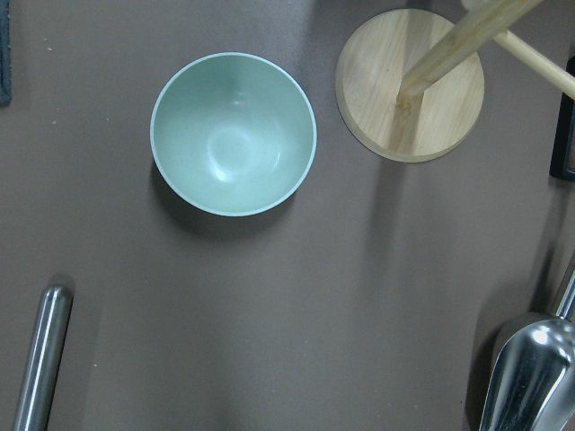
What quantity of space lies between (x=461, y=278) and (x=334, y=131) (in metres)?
0.19

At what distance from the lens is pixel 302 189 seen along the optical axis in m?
0.40

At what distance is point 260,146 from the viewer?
382 millimetres

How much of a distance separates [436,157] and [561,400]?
0.26 m

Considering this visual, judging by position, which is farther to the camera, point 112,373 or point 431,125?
point 431,125

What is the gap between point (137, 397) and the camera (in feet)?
1.23

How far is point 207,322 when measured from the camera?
15.08 inches

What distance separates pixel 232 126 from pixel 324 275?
16.4 centimetres

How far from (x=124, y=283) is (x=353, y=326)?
0.22 metres

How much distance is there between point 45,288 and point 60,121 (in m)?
0.15

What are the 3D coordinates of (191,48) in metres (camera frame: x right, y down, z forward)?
(-0.091, -0.156, 0.391)

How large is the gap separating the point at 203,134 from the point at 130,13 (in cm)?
13.4

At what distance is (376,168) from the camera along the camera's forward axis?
0.40m

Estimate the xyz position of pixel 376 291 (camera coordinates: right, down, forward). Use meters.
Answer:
(0.085, 0.074, 0.400)

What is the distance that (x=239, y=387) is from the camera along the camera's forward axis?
1.259ft

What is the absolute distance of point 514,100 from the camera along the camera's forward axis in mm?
422

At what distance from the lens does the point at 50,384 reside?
0.35 metres

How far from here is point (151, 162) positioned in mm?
383

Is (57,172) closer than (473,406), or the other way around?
(57,172)

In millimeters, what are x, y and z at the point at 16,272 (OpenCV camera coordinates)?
(-241, 52, 368)
